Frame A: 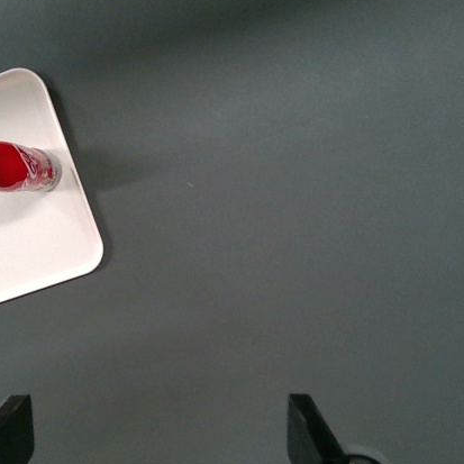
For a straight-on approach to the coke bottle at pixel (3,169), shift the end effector 16.0 centimeters to the left and 10.0 centimeters up.
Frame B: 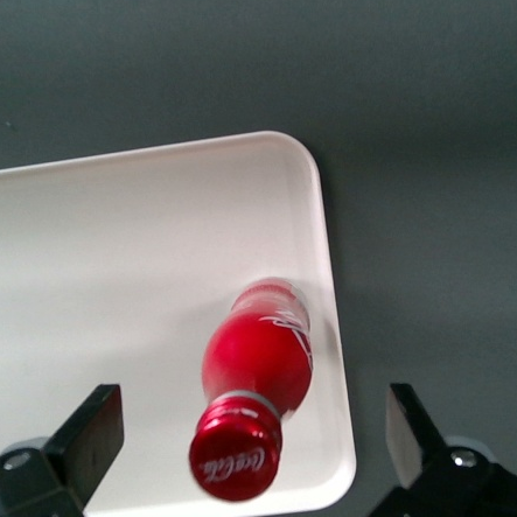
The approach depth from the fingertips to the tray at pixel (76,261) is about 16.6 centimeters.
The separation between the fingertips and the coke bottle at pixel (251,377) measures 1.5 centimeters.
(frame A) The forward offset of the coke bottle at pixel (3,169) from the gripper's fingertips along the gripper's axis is 26.6 centimeters.
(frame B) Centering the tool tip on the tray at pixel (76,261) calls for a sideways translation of 13.5 centimeters to the left.
